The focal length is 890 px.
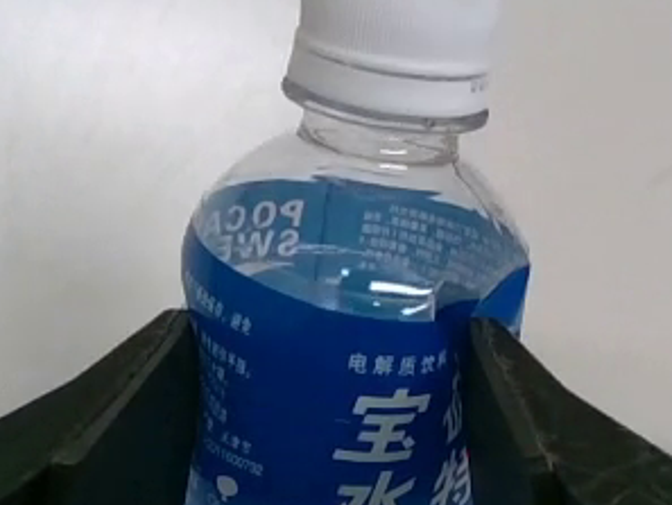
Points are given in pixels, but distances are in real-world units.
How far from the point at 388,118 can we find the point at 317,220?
0.019 metres

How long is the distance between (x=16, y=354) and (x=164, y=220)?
8.3 centimetres

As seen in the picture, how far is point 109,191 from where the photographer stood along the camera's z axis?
0.387 m

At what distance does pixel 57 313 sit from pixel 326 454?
27.7 centimetres

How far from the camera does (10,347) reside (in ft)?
1.238

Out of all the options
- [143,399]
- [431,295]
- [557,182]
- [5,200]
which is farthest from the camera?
[557,182]

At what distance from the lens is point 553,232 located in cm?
45.7

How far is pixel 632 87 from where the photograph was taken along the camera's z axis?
18.47 inches

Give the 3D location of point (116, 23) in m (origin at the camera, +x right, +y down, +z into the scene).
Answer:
(-0.095, -0.099, 0.384)

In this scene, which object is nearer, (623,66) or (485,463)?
(485,463)

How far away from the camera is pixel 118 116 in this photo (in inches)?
15.21

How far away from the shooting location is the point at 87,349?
38.7 cm

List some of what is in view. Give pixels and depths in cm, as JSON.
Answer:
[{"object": "blue label", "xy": [345, 429], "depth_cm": 13.0}]

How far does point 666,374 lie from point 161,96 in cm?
30.6

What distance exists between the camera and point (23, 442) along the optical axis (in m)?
0.091

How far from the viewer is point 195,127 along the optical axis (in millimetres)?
397

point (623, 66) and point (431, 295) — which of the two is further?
point (623, 66)

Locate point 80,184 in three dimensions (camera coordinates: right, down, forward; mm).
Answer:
(-109, -29, 383)
